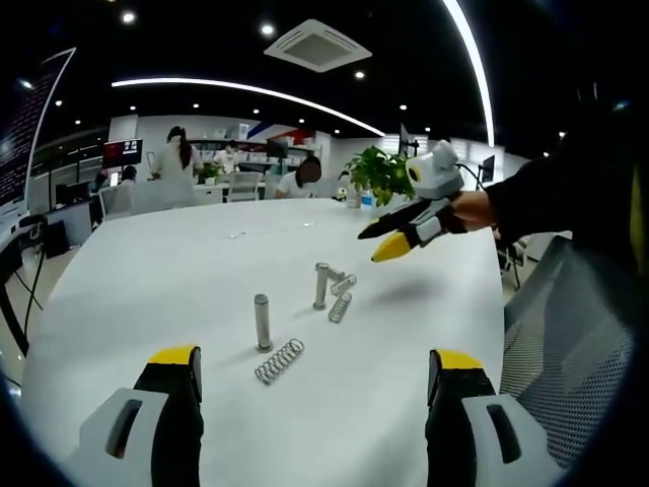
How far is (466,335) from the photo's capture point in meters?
0.210

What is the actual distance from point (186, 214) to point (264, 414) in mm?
873

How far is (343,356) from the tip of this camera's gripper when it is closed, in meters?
0.084

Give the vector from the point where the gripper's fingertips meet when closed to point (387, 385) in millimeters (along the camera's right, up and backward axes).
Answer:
(53, -57, -37)

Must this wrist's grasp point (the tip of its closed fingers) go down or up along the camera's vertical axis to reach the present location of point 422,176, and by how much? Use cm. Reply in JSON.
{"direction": "up", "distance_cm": 16.5}

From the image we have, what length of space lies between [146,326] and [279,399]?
0.174 meters

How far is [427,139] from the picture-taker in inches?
185.87

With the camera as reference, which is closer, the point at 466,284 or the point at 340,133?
the point at 466,284

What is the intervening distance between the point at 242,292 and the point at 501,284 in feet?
1.702

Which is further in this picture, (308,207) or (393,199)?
(308,207)

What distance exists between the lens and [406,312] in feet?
0.858

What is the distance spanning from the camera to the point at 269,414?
0.120 metres

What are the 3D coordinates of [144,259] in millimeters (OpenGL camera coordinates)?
(-364, -18, -330)

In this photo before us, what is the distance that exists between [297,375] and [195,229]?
561mm

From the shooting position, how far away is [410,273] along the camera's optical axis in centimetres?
38.8

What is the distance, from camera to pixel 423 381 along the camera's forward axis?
15.2cm

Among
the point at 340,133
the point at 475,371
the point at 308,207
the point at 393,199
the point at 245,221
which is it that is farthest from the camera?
the point at 340,133

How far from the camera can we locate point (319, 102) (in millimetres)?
4304

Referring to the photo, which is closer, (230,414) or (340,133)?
(230,414)

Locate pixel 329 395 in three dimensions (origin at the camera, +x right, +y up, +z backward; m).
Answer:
(0.006, -0.115, -0.143)

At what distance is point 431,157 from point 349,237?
0.364 m

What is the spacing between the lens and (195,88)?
10.435ft

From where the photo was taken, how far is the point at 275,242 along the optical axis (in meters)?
0.496

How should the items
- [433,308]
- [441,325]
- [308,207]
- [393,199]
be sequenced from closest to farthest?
[441,325] → [433,308] → [393,199] → [308,207]

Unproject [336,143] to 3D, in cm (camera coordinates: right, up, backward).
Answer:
(46.9, 348.4, -637.3)

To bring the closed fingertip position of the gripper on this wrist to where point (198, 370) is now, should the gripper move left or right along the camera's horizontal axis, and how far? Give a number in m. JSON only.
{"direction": "left", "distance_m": 0.066}

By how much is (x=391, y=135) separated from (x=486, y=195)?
6477 millimetres
